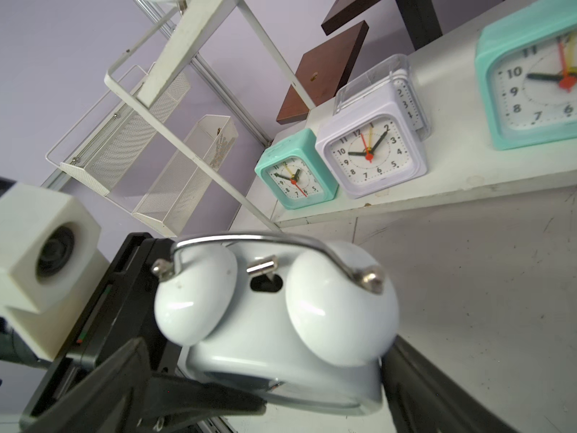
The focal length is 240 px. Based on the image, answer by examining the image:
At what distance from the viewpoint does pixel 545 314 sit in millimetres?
241

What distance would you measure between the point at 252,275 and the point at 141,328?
0.093 meters

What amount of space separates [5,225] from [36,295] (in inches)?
1.00

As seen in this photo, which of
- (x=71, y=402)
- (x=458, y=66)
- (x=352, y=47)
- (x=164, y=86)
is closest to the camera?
(x=71, y=402)

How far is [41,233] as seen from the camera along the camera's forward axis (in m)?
0.075

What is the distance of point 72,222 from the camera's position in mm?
90

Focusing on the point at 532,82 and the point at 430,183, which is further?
the point at 430,183

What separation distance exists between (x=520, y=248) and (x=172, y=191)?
0.669 metres

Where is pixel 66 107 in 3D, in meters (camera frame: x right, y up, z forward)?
(-0.506, 0.230, 0.490)

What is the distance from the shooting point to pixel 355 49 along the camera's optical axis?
397 mm

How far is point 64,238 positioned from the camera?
0.287 feet

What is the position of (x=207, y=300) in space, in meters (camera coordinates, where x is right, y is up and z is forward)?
(-0.027, -0.026, 0.079)

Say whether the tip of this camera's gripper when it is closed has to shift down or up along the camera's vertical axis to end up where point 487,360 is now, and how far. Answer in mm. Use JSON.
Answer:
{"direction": "down", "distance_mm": 73}

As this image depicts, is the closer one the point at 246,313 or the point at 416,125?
the point at 246,313

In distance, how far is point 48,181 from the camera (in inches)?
18.17

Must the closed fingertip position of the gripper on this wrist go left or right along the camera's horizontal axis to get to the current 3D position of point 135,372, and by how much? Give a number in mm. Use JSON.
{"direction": "left", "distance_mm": 44}

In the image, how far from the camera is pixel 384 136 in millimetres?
175

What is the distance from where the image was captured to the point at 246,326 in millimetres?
82

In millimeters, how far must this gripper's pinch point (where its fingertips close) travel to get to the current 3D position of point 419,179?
159

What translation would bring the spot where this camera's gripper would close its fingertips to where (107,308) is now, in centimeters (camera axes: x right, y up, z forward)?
(-9.0, 0.1, 2.9)

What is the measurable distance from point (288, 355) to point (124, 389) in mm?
56

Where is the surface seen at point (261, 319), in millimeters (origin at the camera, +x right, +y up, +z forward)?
(-10, -32, 82)

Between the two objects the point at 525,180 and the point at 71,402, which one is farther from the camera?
the point at 525,180

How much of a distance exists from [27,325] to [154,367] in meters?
0.055

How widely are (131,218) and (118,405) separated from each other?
622 millimetres

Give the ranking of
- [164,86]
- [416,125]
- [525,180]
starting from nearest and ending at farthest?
[525,180], [164,86], [416,125]

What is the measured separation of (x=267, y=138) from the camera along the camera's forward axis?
899mm
